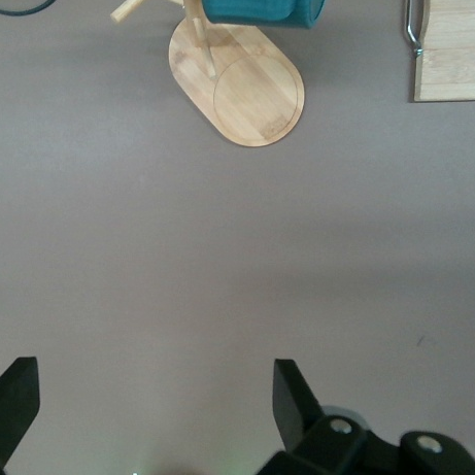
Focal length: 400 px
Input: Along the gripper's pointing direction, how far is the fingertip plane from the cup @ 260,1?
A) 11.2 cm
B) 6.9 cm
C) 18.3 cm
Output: C
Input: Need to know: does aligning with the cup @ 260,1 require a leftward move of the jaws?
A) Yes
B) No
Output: B
